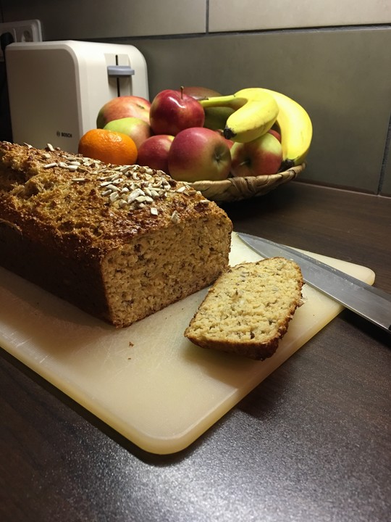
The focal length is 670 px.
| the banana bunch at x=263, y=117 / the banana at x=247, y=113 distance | 2.1 cm. |
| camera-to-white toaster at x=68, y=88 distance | 98.3 cm. |
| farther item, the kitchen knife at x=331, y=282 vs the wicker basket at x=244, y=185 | The wicker basket. |
